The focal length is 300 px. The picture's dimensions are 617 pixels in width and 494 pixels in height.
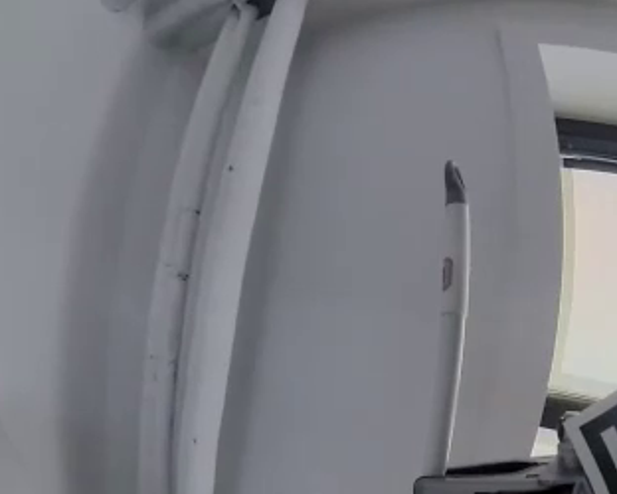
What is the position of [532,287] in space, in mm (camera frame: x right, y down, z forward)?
(427, 50, 502)

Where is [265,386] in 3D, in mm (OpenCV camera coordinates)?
(-112, 359, 712)

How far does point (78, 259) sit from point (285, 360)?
2.152ft

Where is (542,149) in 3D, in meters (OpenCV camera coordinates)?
(0.485, -0.238, 0.571)

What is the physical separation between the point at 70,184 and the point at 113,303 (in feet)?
1.219

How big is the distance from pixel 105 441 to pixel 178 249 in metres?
0.679

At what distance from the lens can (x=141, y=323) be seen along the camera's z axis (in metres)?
0.881

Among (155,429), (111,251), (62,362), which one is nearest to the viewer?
(155,429)

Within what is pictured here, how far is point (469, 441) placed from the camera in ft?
1.496

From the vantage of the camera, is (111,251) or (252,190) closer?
(252,190)

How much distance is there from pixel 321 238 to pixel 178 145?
2.280 feet

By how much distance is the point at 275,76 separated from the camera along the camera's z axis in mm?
734

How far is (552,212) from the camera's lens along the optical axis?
52.4 cm

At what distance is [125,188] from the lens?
89.0 cm

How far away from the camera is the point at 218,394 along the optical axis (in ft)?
1.762

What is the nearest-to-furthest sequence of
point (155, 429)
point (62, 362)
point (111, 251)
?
point (155, 429) → point (62, 362) → point (111, 251)

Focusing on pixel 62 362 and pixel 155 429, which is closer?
pixel 155 429

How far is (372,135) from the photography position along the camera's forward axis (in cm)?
79.2

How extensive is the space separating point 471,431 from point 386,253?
41.7 centimetres

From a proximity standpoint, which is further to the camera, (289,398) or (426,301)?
(289,398)

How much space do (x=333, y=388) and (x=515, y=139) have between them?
0.693 meters

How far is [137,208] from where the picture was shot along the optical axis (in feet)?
3.029

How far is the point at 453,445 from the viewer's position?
18.35 inches
